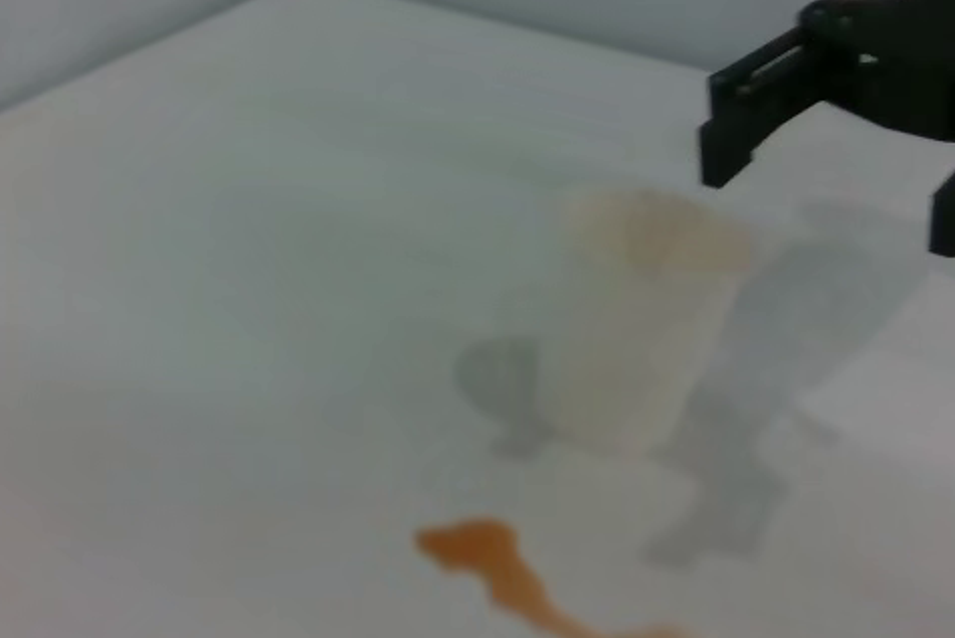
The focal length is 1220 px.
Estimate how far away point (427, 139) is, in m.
0.682
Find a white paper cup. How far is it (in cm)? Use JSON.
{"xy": [642, 298], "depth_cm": 40.0}
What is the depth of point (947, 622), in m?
0.390
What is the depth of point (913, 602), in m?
0.396
